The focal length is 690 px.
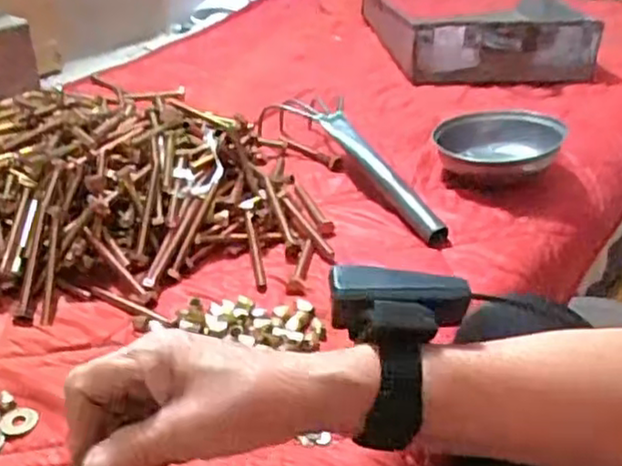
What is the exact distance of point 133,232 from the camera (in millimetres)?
649

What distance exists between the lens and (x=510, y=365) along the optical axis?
345 mm

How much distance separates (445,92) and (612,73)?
28.5 centimetres

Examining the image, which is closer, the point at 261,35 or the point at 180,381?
the point at 180,381

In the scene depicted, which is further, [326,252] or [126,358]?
[326,252]

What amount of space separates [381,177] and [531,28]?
1.502 feet

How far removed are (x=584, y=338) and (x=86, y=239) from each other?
0.417 meters

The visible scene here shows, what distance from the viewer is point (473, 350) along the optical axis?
0.349 m

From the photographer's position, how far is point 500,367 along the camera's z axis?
0.344 meters

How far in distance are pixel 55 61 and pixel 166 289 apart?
26.59 inches

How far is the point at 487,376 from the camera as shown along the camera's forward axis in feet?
1.123

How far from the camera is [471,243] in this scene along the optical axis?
68.0cm

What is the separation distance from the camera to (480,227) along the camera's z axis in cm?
70.2

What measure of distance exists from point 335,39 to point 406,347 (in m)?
1.003

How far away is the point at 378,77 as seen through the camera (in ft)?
3.576

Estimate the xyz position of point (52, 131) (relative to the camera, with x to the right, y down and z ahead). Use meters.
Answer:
(-0.274, -0.108, 0.712)

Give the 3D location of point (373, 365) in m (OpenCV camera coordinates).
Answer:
(0.030, 0.064, 0.335)

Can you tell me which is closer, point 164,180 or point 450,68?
point 164,180

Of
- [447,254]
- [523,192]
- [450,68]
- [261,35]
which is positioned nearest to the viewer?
[447,254]

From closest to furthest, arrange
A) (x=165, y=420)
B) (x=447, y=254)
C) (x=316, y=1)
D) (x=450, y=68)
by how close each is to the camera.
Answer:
(x=165, y=420) < (x=447, y=254) < (x=450, y=68) < (x=316, y=1)

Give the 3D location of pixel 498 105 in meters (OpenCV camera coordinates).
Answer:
(0.273, -0.187, 1.032)

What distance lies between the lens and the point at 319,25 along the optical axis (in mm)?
1306

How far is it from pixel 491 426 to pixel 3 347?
0.387 meters
